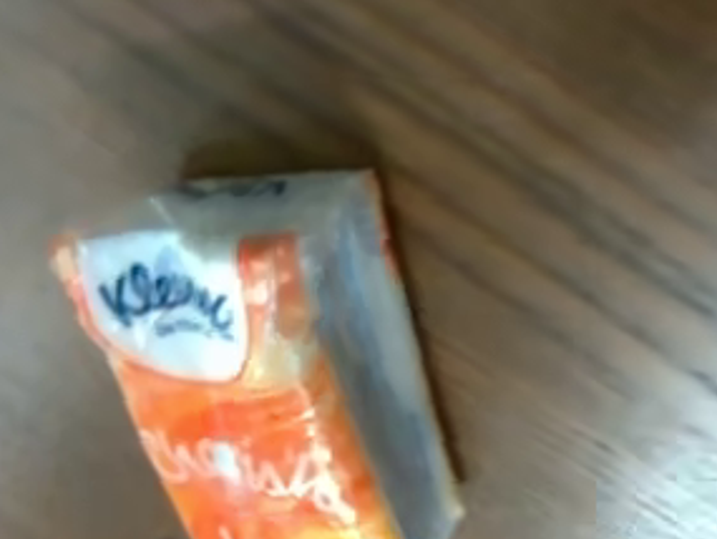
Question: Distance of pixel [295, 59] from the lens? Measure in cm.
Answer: 13.3 cm

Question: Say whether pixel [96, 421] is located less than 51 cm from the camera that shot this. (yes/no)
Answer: yes

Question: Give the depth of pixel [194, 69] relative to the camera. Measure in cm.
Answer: 14.2 cm

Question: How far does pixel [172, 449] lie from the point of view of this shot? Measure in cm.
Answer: 13.5 cm

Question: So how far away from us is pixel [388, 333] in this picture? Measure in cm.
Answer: 13.9 cm

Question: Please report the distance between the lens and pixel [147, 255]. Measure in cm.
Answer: 12.0 cm

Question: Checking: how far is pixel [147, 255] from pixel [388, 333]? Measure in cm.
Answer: 4.3 cm

